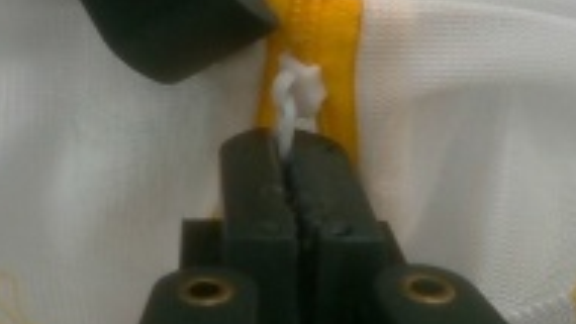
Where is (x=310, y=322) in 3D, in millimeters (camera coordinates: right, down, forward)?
(2, 19, 80)

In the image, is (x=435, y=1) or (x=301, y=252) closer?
(x=301, y=252)

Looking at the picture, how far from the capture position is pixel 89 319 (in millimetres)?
142

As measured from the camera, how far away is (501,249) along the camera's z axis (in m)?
0.17

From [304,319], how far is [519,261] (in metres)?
0.10

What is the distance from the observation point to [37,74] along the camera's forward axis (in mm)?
152

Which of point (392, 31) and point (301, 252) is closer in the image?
point (301, 252)

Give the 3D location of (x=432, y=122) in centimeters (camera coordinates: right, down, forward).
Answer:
(2.8, -0.8, 13.2)

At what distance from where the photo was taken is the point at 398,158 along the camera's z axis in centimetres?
13.2

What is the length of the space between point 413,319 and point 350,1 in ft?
0.18

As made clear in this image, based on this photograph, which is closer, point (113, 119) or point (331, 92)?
point (331, 92)

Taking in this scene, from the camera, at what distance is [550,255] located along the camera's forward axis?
0.564ft

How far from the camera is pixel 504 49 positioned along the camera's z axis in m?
0.13

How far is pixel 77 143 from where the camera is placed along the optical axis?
0.15m

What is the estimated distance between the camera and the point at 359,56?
0.363ft

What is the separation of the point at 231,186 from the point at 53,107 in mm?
83

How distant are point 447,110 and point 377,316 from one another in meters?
0.07
